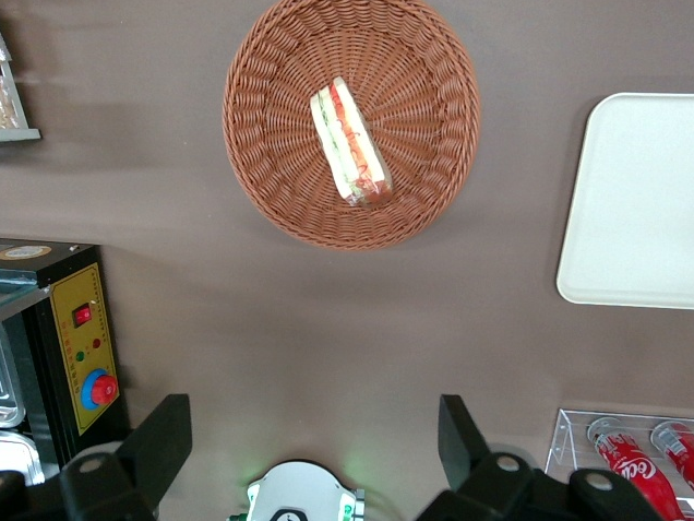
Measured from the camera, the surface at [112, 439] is 0.678 metres away.
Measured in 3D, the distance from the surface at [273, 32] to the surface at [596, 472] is 0.496 metres.
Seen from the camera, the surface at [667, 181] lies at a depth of 0.515 metres.
